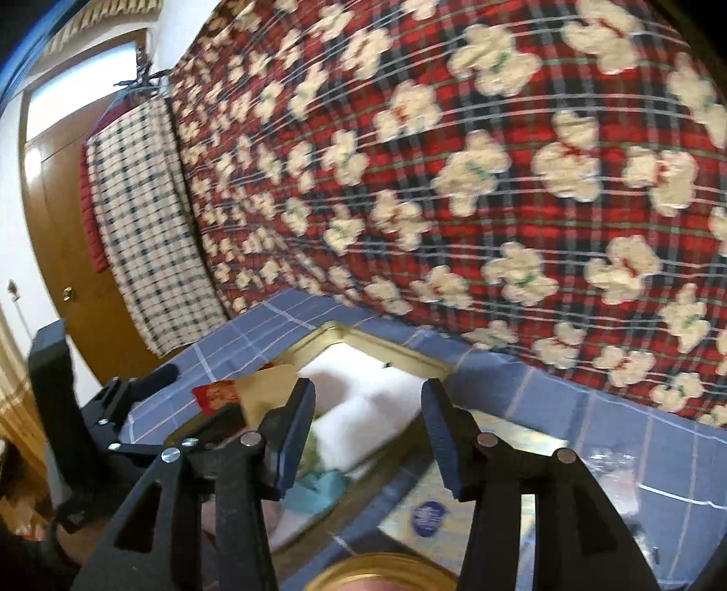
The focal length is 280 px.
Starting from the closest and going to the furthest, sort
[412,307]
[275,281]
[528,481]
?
[528,481] → [412,307] → [275,281]

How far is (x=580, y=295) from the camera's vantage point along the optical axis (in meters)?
0.214

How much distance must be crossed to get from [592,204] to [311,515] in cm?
36.4

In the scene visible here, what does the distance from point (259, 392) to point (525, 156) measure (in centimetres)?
31.4

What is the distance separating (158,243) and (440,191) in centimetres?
98.5

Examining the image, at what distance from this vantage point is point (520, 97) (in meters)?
0.147

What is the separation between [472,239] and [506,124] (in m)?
0.124

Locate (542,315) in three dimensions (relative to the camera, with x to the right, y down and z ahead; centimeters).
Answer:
(18.8, 0.3, 25.7)

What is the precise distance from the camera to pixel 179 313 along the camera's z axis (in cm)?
90.9

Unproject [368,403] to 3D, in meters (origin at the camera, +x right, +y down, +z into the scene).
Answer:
(0.002, 0.079, 0.235)

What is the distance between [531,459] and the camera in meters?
0.070

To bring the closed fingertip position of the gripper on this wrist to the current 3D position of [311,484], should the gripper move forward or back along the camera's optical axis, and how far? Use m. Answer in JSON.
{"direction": "forward", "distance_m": 0.080}

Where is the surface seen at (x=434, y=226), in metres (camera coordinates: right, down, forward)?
(0.072, -0.092, 0.284)

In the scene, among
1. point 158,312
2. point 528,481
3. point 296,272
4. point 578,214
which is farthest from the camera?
point 158,312

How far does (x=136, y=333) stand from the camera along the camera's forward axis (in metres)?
0.874

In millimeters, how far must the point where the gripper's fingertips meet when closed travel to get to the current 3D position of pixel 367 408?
111

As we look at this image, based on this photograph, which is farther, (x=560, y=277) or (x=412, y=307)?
(x=412, y=307)

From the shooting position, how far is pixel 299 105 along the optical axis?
294 mm

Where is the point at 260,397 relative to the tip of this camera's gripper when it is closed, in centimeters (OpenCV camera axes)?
(-9.8, 4.0, 10.4)

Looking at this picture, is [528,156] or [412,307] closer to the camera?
[528,156]

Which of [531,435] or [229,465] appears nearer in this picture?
[229,465]

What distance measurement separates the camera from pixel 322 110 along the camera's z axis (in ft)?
0.911

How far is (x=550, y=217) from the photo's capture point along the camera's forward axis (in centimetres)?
19.5

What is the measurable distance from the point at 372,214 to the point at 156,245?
896 mm

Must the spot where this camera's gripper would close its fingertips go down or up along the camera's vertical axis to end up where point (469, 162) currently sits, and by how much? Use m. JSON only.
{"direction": "up", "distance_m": 0.172}

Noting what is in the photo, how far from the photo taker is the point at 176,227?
786mm

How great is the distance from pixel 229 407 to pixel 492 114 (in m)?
0.301
